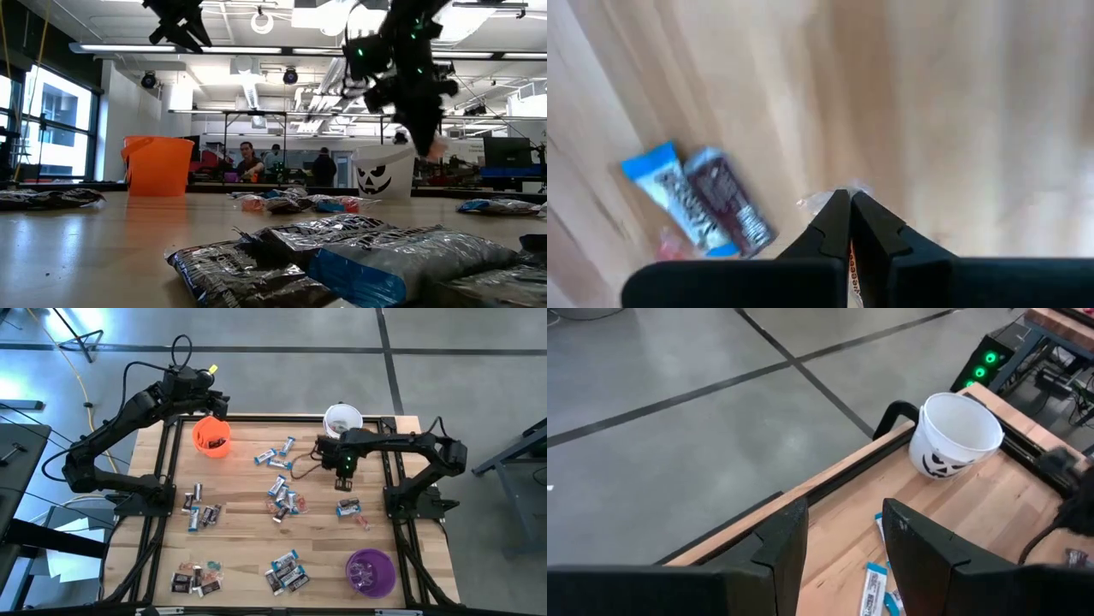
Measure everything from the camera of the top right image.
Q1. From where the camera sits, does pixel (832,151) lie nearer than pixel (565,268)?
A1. yes

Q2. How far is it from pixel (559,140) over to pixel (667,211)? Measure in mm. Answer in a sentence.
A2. Measured point to point, pixel (559,140) and pixel (667,211) are 80 mm apart.

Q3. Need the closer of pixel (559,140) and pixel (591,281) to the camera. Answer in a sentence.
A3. Between pixel (559,140) and pixel (591,281), the one that comes first in depth is pixel (559,140).

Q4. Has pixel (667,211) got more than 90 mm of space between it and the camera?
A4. yes

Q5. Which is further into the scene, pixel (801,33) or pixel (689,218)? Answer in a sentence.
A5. In this photo, of pixel (801,33) and pixel (689,218), the more distant one is pixel (689,218).

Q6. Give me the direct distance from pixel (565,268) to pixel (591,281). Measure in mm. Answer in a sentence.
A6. Measured point to point, pixel (565,268) and pixel (591,281) are 22 mm apart.

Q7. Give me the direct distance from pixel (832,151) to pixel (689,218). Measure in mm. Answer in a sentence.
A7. Pixel (832,151) and pixel (689,218) sit about 105 mm from each other.

